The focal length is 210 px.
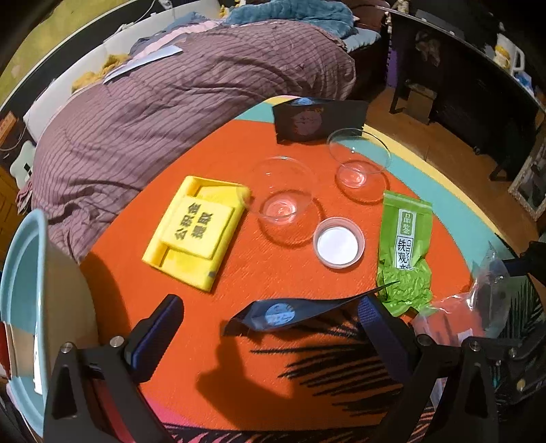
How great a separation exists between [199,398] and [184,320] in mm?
68

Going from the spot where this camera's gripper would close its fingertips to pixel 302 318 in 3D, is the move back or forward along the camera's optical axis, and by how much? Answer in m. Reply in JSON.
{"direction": "back", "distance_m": 0.030}

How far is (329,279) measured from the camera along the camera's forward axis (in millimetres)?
153

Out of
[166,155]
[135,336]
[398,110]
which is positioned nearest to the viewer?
[135,336]

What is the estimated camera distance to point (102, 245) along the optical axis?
197mm

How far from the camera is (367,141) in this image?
0.21m

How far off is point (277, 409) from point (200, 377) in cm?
6.5

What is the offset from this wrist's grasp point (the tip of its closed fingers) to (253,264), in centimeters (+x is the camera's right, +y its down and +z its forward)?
(-1.2, -1.2, 3.5)

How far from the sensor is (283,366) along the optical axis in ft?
0.43

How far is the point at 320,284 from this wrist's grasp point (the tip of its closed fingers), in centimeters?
4.5

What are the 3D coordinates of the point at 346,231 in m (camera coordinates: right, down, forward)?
(0.064, -0.003, 0.164)

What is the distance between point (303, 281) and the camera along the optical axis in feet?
0.51

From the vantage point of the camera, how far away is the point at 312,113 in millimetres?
182

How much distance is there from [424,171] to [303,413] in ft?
0.86

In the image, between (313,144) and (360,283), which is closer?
(360,283)

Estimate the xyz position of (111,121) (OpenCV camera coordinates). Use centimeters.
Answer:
(-33.4, -24.3, 29.9)

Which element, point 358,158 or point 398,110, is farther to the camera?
point 398,110

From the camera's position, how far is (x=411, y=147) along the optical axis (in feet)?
2.77

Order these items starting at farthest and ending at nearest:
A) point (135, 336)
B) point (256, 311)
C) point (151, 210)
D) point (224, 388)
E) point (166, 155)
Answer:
point (166, 155) → point (151, 210) → point (224, 388) → point (256, 311) → point (135, 336)

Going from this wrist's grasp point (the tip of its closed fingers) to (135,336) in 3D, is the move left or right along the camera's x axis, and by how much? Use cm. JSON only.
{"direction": "left", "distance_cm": 5.5}

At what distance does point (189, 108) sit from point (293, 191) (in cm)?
35.5

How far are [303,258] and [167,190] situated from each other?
168 mm

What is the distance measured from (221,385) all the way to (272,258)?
0.11 metres

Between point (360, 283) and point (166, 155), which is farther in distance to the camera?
point (166, 155)

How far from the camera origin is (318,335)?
13.6 centimetres

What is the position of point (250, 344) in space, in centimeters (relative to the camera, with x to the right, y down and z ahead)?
(-1.4, 8.1, 14.0)

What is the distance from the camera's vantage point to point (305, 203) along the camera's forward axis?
7.21 inches
